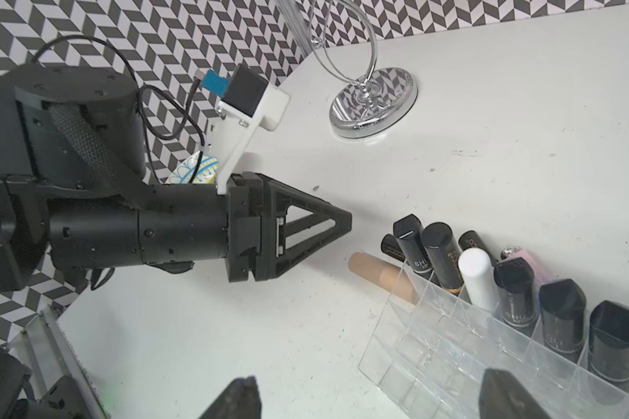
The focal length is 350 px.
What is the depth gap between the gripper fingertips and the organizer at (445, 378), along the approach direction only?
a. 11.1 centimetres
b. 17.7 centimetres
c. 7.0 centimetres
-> a
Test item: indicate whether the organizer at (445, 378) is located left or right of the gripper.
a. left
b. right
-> b
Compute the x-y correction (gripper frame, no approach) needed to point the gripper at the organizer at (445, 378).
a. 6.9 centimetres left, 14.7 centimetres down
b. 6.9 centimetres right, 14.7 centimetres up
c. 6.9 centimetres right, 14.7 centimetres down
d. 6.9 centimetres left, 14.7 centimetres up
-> c
